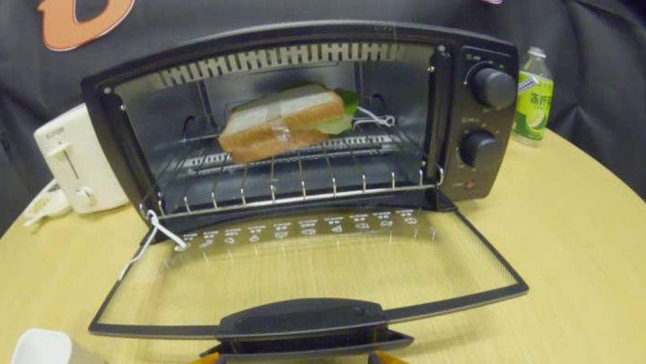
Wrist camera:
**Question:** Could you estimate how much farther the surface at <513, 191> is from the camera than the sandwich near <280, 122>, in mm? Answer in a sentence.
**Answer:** My estimate is 94 millimetres.

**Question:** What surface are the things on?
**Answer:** a light wooden table

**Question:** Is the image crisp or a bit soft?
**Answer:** a bit soft and blurry

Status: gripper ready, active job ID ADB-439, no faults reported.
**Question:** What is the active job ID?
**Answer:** ADB-439

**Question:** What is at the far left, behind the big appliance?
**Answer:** a white toaster

